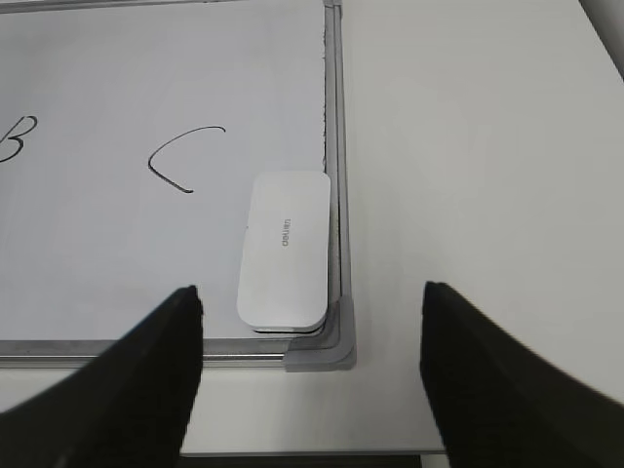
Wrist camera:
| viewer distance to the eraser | 35 cm. |
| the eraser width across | 6 cm. |
